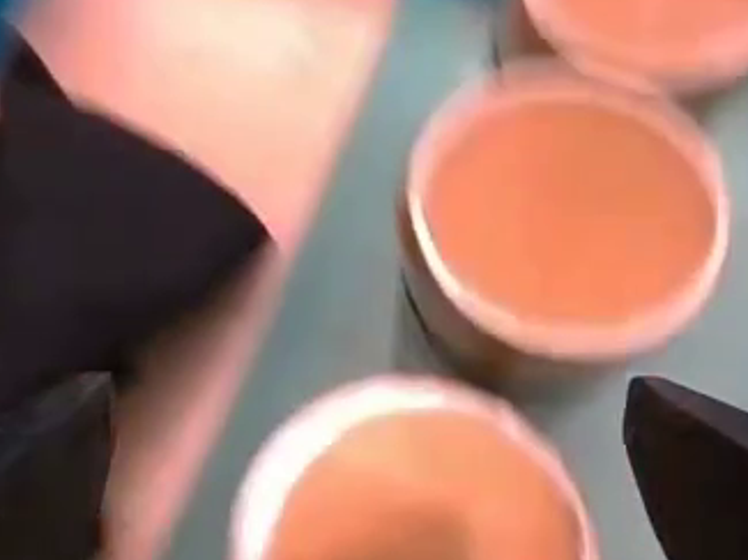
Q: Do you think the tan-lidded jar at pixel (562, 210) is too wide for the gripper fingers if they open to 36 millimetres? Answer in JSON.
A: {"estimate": true}
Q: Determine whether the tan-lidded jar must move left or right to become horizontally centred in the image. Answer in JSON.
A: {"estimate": "left"}
